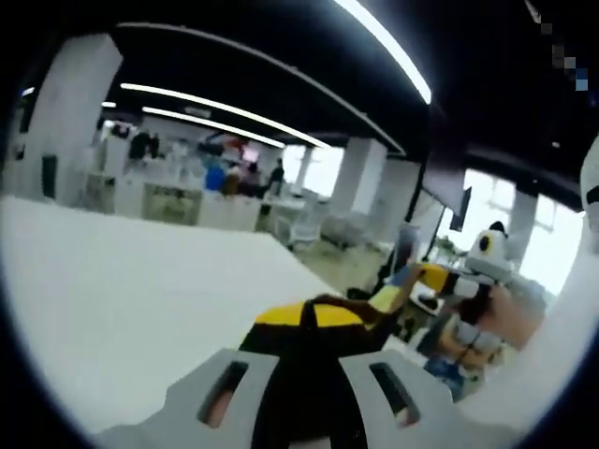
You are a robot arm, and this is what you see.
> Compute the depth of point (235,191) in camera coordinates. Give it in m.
2.434 m.
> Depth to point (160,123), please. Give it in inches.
179.6 in.
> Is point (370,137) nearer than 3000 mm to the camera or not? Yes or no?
No.
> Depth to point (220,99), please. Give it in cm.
381.6 cm.
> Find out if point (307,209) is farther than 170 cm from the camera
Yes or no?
Yes.
